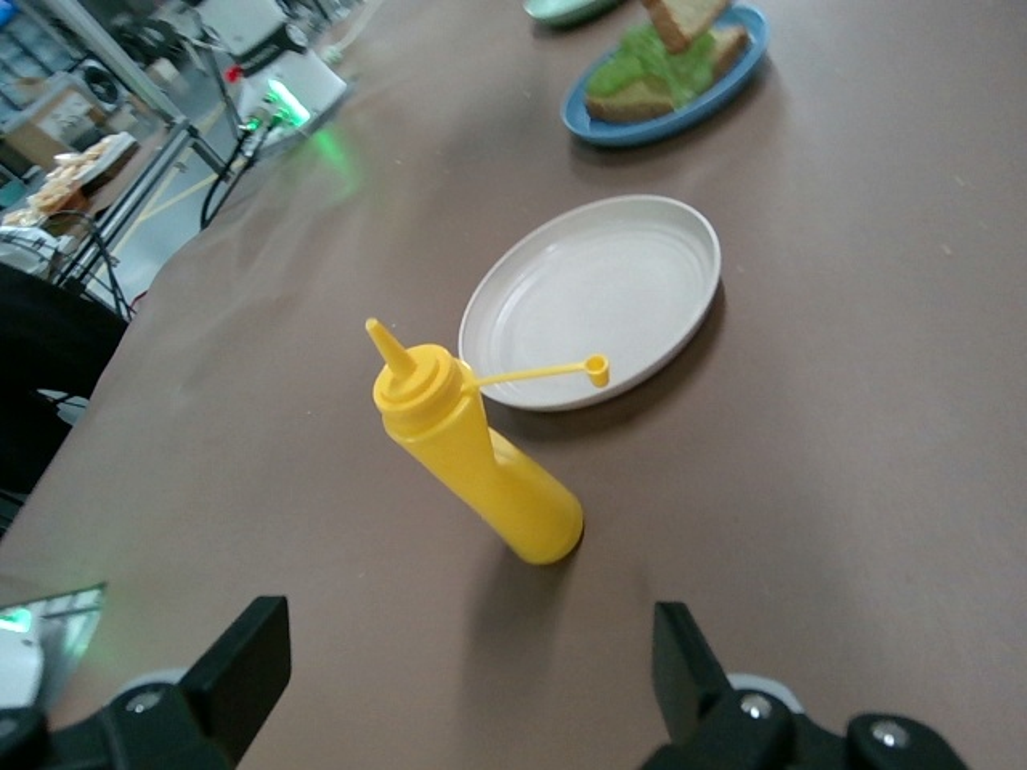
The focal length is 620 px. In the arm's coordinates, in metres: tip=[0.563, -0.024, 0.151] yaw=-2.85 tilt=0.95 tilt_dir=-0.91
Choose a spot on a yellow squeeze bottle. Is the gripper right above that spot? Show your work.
Yellow squeeze bottle: at (429, 405)
Going straight down, the gripper lands at: (658, 739)
Gap right in the image ≈ -0.035 m
Gap up in the image ≈ 0.101 m
Image right, in the arm's axes = (cos(yaw), sin(yaw)) = (cos(-2.85), sin(-2.85)) = (-0.958, -0.287)
Image up, in the arm's axes = (-sin(yaw), cos(yaw)) = (0.287, -0.958)
Move = gap right · image right + gap up · image up = -0.035 · (-0.958, -0.287) + 0.101 · (0.287, -0.958) = (0.063, -0.087) m
Goal = tip + move = (0.563, -0.024) + (0.063, -0.087) = (0.626, -0.111) m
Distance to move = √(0.063² + (-0.087)²) = 0.107 m
Lined up (within 0.02 m)? 0.107 ≥ 0.02, so no
